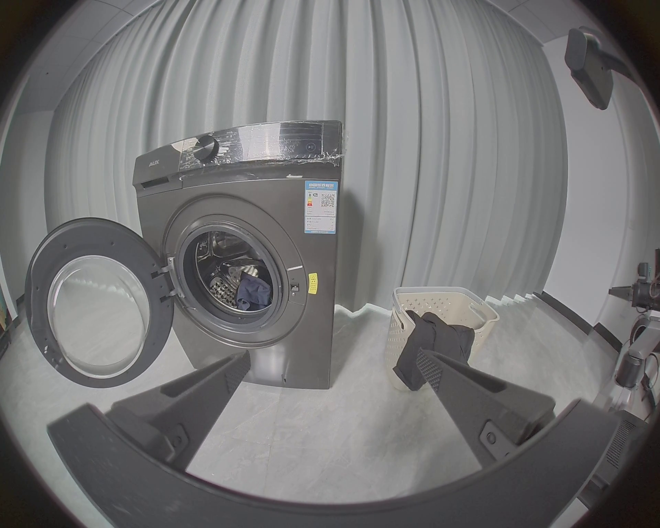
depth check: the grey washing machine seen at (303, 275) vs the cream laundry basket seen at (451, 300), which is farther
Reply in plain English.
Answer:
I think the cream laundry basket.
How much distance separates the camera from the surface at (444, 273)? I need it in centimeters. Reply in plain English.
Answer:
103.4 centimetres from the camera.
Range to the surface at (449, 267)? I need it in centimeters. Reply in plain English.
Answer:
Looks like 101.2 centimetres.
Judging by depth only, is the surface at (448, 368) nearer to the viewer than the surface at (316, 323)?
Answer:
yes
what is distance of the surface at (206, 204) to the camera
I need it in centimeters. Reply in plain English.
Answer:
Roughly 36.5 centimetres.
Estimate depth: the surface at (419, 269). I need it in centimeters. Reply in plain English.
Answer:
Roughly 102.6 centimetres.
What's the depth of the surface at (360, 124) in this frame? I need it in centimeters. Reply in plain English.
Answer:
Close to 73.9 centimetres.
